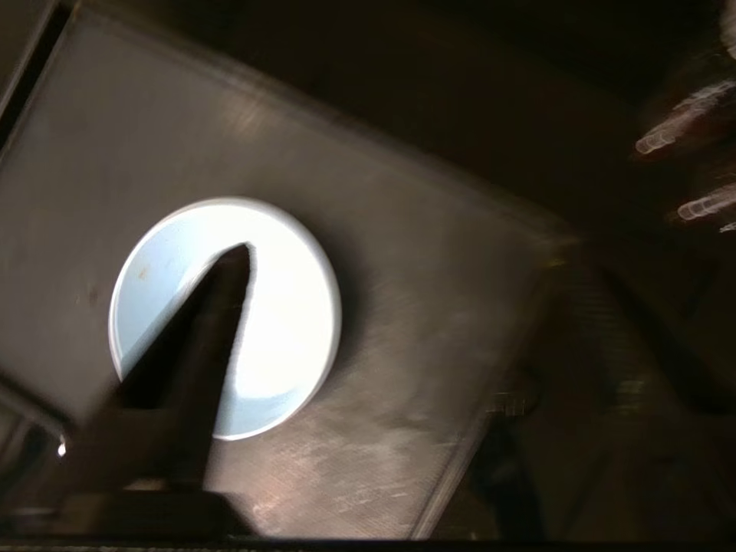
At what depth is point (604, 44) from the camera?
0.982 feet

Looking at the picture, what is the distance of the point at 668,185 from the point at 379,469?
0.237 m

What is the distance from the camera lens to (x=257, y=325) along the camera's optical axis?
0.996 ft

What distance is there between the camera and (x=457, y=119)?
308mm

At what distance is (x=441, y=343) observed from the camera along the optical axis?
29.0 cm

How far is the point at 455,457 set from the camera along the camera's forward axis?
11.07 inches

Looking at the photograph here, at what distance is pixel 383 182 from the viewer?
0.305m

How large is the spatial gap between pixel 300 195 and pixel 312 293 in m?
0.068

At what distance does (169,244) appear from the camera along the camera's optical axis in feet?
0.927

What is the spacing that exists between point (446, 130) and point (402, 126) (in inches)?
1.08

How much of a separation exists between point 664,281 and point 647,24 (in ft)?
0.514

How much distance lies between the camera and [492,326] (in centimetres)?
28.7

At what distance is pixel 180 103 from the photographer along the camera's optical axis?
32.9 centimetres

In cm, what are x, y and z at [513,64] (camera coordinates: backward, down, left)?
(-30.7, -13.2, -9.1)

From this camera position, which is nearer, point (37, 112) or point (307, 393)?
point (307, 393)

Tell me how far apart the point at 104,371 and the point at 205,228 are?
0.118 meters

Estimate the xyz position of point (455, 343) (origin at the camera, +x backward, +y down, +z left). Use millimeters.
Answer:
(-289, 40, -51)

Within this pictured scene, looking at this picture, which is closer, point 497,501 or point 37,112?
point 497,501

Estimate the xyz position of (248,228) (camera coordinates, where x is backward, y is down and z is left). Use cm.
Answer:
(-28.4, -2.7, 6.8)

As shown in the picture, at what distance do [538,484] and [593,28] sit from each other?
0.273m
